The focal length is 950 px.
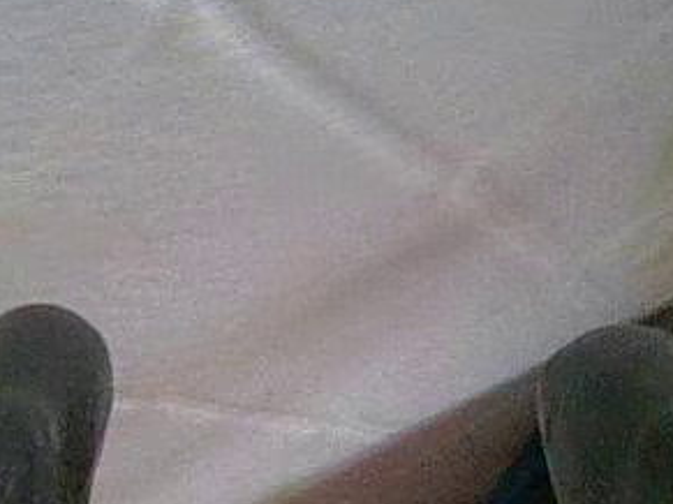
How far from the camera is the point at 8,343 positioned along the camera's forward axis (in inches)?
3.33

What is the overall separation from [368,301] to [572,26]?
0.10 m

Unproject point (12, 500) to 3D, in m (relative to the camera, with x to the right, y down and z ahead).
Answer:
(-0.023, 0.018, 0.064)

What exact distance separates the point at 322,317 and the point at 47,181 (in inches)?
4.73

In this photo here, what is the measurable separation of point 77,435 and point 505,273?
249mm

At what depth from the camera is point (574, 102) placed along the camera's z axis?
0.24 meters

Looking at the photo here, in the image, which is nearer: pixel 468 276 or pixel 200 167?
pixel 200 167

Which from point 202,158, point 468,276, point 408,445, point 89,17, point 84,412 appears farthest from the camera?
point 408,445

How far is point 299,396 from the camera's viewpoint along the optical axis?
0.32m

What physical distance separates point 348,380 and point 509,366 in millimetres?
106

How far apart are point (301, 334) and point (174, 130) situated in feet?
0.37

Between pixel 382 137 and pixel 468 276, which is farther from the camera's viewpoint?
pixel 468 276

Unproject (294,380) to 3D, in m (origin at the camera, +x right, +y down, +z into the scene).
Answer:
(-0.014, 0.042, 0.308)

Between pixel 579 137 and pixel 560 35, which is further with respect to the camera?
pixel 579 137

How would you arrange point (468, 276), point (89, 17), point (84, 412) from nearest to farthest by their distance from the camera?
point (84, 412), point (89, 17), point (468, 276)

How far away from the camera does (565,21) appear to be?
21.0cm

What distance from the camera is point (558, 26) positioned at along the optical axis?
0.21 metres

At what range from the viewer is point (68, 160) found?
171 mm

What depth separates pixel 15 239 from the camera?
181 mm

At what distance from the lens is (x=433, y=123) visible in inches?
8.59

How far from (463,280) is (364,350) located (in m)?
0.04

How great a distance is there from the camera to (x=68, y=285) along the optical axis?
20.1cm

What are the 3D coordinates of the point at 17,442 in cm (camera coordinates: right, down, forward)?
(-2.4, 1.4, 6.9)
